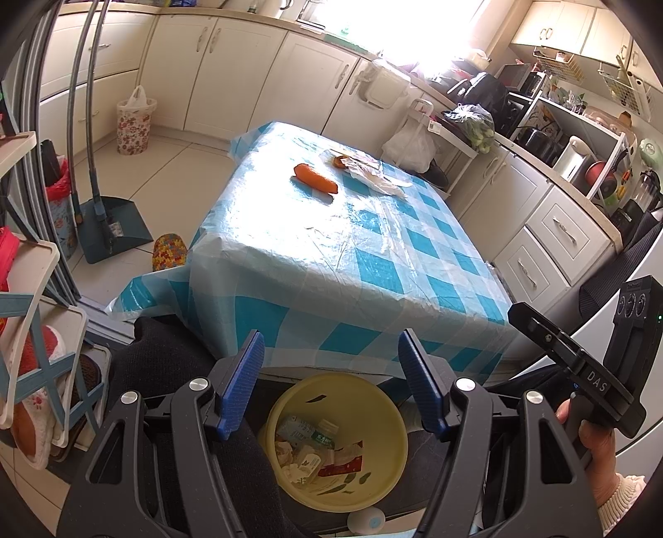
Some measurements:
farther from camera (the checked counter near (353, 265) vs point (340, 414))	Point (340, 414).
point (289, 118) z-depth	43.7 inches.
distance camera to the orange peel near (339, 162)	18.6 inches.
point (535, 216) to point (296, 400) depth separation	12.2 inches.
point (188, 187) depth (from camera)	35.8 inches.
sensor-to-point (413, 173) distance	42.3 inches.
point (360, 355) z-depth	12.5 inches.
